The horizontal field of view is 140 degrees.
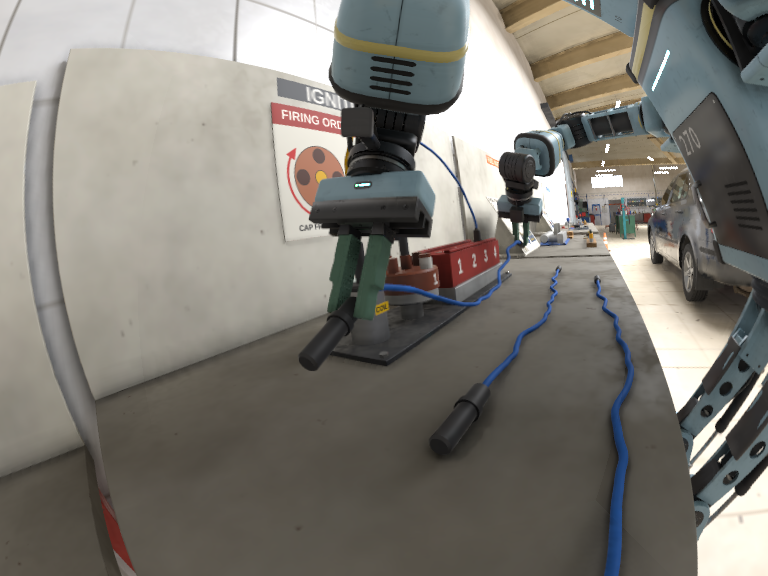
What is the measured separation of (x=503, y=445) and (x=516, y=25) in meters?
4.956

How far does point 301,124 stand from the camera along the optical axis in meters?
0.608

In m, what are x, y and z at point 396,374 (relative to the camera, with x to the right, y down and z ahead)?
(0.014, 0.098, 0.346)

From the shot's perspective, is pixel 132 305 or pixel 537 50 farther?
pixel 537 50

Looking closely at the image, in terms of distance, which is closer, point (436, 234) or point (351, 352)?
point (351, 352)

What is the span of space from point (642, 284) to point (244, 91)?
15.097ft

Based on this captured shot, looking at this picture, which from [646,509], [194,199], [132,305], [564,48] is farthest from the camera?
[564,48]

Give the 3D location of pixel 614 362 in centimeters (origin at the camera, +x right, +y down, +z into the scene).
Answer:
(24.8, 8.0, 26.7)

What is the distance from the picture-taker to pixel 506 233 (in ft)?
4.342

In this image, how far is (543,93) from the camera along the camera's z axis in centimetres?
601.2

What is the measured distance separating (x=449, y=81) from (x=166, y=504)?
1.234 feet

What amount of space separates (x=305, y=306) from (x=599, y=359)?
0.536 metres

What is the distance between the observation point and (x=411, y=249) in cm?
95.8

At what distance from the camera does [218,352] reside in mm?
480

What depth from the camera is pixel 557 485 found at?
0.475 feet

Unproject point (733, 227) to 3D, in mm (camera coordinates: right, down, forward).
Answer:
(576, -100, 275)

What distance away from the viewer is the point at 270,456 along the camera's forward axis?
0.216 m

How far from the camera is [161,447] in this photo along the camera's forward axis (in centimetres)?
21.8

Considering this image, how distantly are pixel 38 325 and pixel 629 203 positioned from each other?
28497mm

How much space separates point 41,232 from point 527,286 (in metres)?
0.933

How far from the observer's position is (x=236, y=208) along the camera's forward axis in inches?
19.93

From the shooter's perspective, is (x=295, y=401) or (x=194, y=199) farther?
(x=194, y=199)

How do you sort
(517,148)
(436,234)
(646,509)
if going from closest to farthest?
(646,509)
(517,148)
(436,234)
